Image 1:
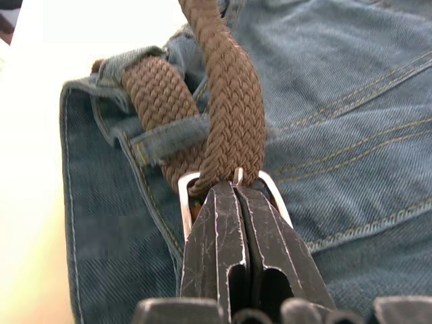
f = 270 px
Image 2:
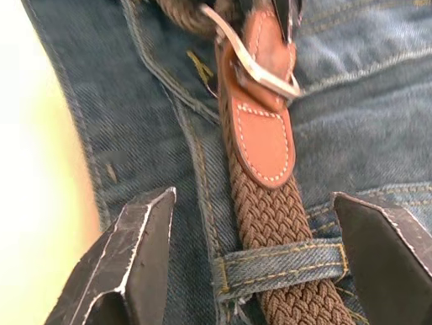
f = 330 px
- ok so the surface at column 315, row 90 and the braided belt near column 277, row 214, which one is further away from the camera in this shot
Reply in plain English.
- In this photo, of the surface at column 315, row 90 and the braided belt near column 277, row 214, the more distant one is the surface at column 315, row 90.
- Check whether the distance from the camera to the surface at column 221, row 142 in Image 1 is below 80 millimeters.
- No.
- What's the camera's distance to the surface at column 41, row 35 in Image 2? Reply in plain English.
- The distance between the camera and the surface at column 41, row 35 in Image 2 comes out to 152 millimeters.
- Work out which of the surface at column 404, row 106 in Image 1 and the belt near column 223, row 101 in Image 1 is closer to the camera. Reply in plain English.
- Between the surface at column 404, row 106 in Image 1 and the belt near column 223, row 101 in Image 1, the lens is nearest to the belt near column 223, row 101 in Image 1.
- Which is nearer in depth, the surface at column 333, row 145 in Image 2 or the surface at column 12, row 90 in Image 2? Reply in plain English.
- Between the surface at column 333, row 145 in Image 2 and the surface at column 12, row 90 in Image 2, the lens is nearest to the surface at column 333, row 145 in Image 2.
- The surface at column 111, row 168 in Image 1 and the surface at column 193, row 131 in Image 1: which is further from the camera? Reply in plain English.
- Ranking the surface at column 111, row 168 in Image 1 and the surface at column 193, row 131 in Image 1 by depth, the farther comes out as the surface at column 111, row 168 in Image 1.
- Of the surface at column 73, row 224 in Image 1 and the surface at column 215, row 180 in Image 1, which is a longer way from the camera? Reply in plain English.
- Between the surface at column 73, row 224 in Image 1 and the surface at column 215, row 180 in Image 1, the object deeper in the scene is the surface at column 73, row 224 in Image 1.
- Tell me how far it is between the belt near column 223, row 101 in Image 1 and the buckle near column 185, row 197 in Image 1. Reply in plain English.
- Between the belt near column 223, row 101 in Image 1 and the buckle near column 185, row 197 in Image 1, the distance is 39 millimeters.
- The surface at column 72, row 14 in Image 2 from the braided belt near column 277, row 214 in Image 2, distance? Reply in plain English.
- The vector from the surface at column 72, row 14 in Image 2 to the braided belt near column 277, row 214 in Image 2 has a length of 131 millimeters.
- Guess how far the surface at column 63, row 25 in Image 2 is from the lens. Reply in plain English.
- The distance from the camera to the surface at column 63, row 25 in Image 2 is 154 millimeters.
